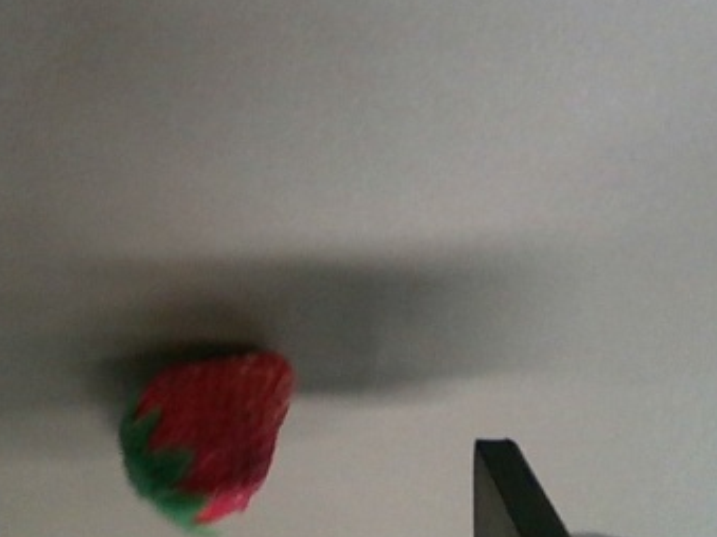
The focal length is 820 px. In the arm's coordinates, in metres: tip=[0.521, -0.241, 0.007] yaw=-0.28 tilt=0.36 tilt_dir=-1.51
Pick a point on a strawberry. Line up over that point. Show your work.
Strawberry: pixel (201, 432)
Going straight down, the gripper lands at: (235, 457)
Error right in the image ≈ -0.006 m
Error up in the image ≈ 0.016 m
Image right, in the arm's axes = (cos(yaw), sin(yaw)) = (cos(-0.28), sin(-0.28)) = (0.961, -0.276)
Image up, in the arm's axes = (-sin(yaw), cos(yaw)) = (0.276, 0.961)
Move = error right · image right + error up · image up = -0.006 · (0.961, -0.276) + 0.016 · (0.276, 0.961) = (-0.001, 0.017) m
Goal = tip + move = (0.521, -0.241) + (-0.001, 0.017) = (0.520, -0.224) m
Length of the move = √((-0.001)² + 0.017²) = 0.017 m
Lined up before the move (within 0.02 m)? 0.017 < 0.02, so yes
